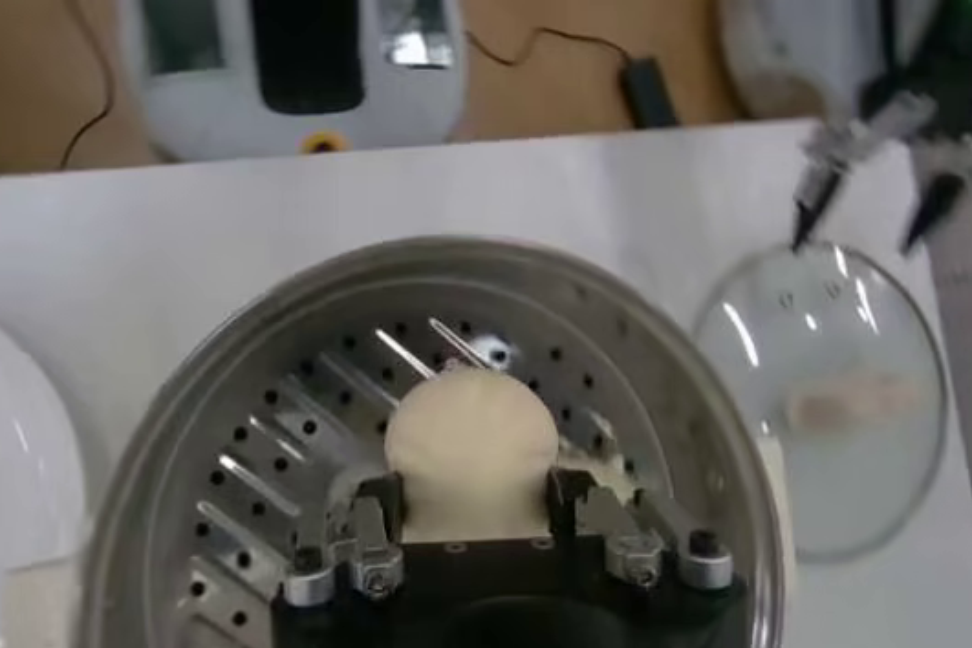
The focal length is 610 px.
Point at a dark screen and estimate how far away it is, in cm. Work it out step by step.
Position in the image: (295, 64)
Edges: (256, 59), (358, 53)
Span in pixels = sqrt((358 - 256)**2 + (59 - 53)**2) = 102 px
Real span ~ 15.1 cm
Distance = focal length * real span / span in pixels = 610 * 15.1 / 102 = 90.3 cm
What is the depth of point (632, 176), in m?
0.526
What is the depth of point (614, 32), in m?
1.397
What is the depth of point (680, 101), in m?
1.436
